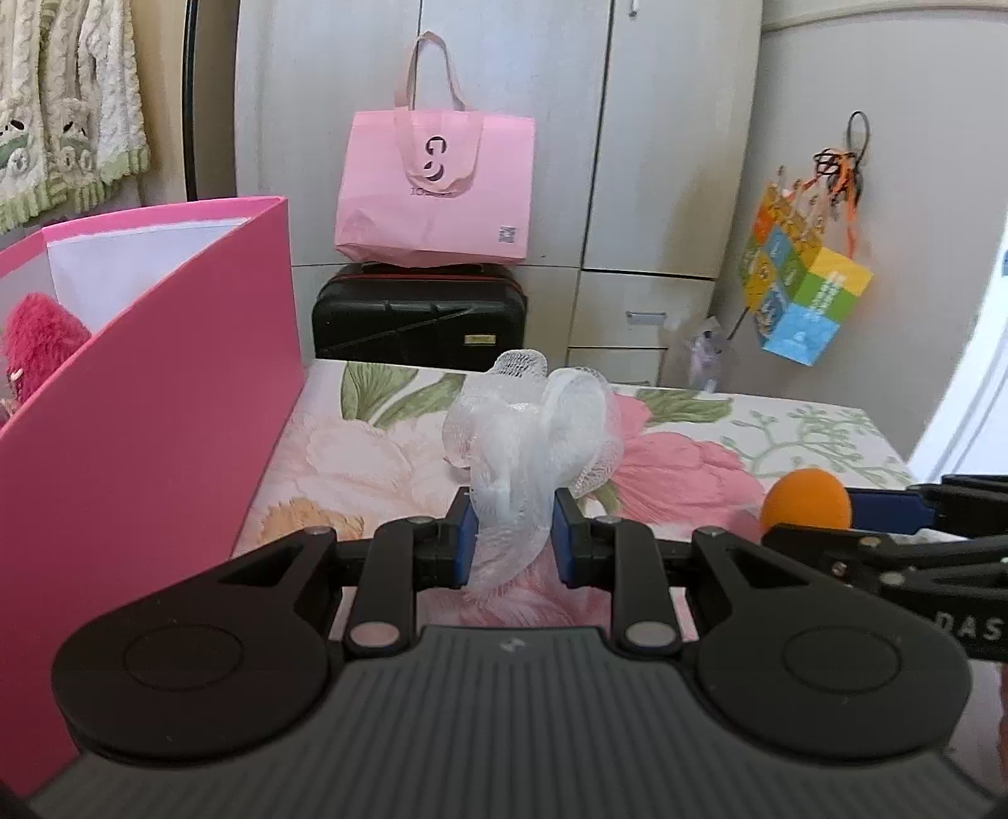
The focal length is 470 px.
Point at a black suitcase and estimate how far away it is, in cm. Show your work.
Pixel: (453, 317)
Edges: (312, 315), (525, 318)
Span in pixels = sqrt((525 - 312)^2 + (318 - 315)^2) = 213 px
Actual span: about 34.2 cm
Distance from the camera = focal length * actual span / span in pixels = 470 * 34.2 / 213 = 75.5 cm
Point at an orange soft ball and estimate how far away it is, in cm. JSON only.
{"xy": [810, 496], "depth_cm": 14.8}
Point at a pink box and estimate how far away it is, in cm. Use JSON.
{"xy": [134, 462], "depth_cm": 9.5}
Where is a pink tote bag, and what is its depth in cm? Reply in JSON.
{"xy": [435, 186], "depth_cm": 70.1}
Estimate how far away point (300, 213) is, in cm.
79.2
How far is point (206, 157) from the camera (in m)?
0.813
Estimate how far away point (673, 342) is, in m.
1.069
